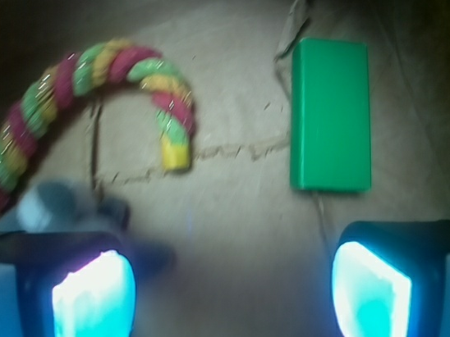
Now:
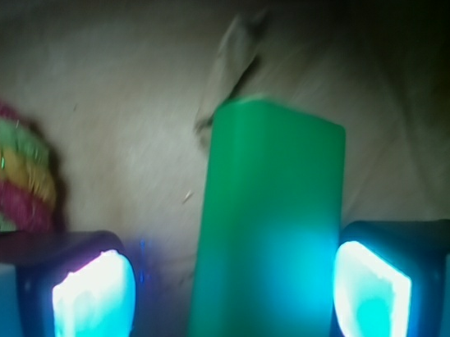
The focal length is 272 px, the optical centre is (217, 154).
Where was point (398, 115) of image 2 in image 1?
[392, 49]
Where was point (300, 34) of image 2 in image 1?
[331, 5]
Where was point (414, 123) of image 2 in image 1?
[402, 53]
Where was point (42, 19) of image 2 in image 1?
[170, 3]
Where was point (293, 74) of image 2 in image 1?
[328, 28]
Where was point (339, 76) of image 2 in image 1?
[356, 28]
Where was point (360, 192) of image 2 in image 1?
[370, 95]
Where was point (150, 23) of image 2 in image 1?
[237, 3]
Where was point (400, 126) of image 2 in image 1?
[393, 56]
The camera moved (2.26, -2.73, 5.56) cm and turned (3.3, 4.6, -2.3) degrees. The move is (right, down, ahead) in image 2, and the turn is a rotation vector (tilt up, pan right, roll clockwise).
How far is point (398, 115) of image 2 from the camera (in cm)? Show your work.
Same point in image 1: (392, 49)
Lens distortion: too large to triangulate
Estimated depth ≈ 7.1 cm
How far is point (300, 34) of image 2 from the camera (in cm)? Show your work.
Same point in image 1: (331, 5)
Lens distortion: too large to triangulate
Estimated depth ≈ 7.5 cm
